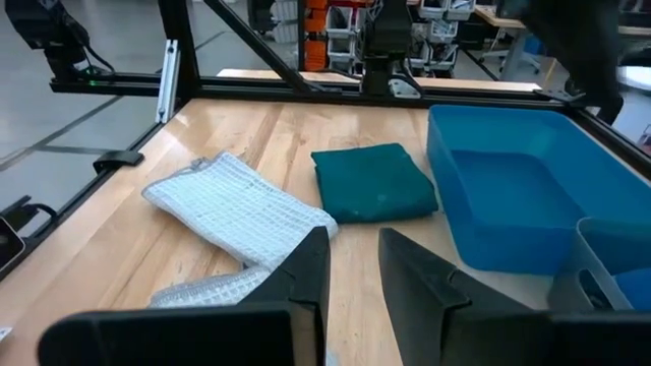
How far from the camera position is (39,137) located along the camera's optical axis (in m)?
2.155

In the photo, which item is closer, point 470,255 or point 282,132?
point 470,255

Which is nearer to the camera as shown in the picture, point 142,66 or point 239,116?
point 239,116

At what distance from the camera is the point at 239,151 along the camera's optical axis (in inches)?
19.03

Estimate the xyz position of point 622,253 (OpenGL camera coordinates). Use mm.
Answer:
(242, -57, -267)

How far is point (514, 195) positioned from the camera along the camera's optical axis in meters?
0.417

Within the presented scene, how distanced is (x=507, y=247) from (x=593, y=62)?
0.521 ft

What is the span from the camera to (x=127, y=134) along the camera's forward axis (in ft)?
7.292

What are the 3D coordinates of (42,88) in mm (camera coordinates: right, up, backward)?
(-2457, 822, -2803)

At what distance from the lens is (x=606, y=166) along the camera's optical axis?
0.367 metres

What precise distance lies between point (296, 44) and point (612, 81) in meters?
2.563

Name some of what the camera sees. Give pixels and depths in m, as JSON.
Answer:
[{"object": "dark teal cloth", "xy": [371, 182], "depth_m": 0.390}, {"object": "grey cloth", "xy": [234, 207], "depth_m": 0.354}, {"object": "tray", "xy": [509, 193], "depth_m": 0.419}]

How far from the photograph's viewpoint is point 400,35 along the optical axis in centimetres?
54.8

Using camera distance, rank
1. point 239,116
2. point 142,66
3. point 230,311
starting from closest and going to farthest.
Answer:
point 230,311 → point 239,116 → point 142,66

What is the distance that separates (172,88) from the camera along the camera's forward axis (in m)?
0.572

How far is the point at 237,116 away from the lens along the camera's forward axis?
58.5cm

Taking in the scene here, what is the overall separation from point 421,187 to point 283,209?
0.521ft

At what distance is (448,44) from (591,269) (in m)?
2.107
